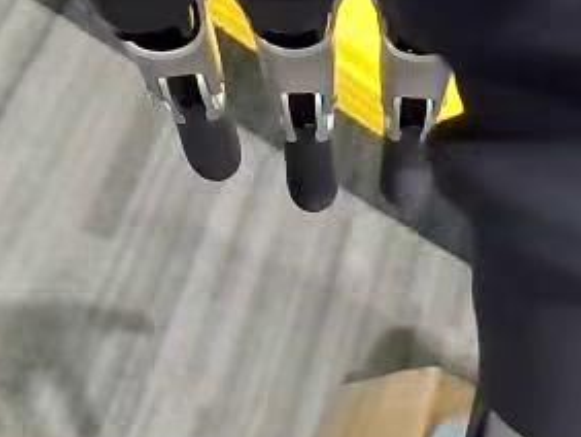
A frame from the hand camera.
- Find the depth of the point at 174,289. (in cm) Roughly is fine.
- 65 cm
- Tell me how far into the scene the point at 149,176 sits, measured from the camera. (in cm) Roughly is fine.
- 67 cm
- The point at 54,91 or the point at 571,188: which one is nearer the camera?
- the point at 571,188
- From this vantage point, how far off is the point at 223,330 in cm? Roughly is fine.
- 65 cm
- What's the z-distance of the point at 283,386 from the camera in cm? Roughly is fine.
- 66 cm
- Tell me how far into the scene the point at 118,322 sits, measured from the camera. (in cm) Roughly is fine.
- 62 cm
